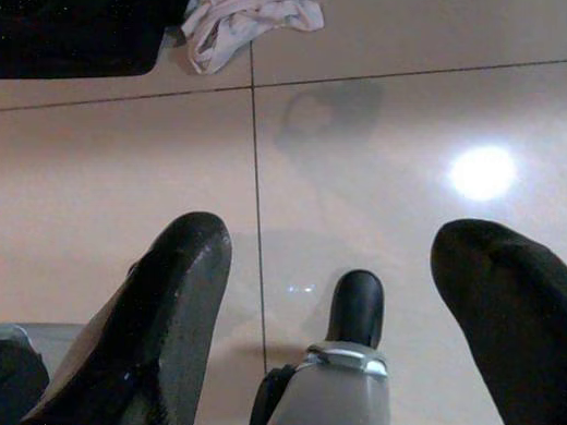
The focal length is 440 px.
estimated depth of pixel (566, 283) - 6.7 cm
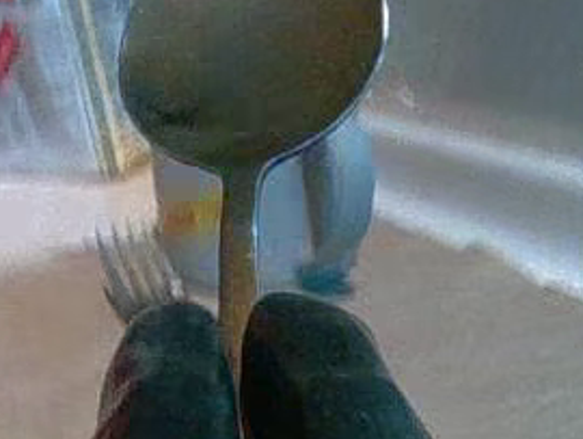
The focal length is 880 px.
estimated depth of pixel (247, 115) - 12.6 cm
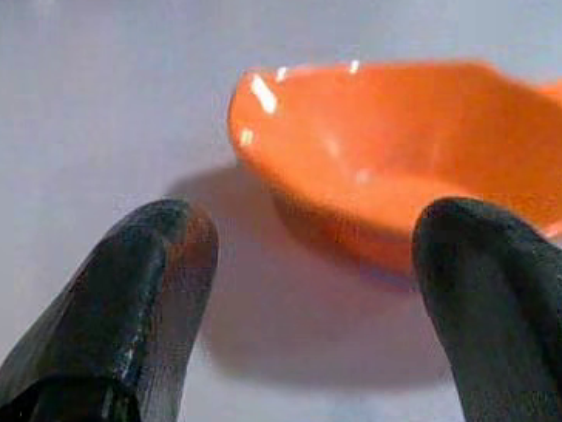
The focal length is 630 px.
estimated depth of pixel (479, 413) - 8.6 cm
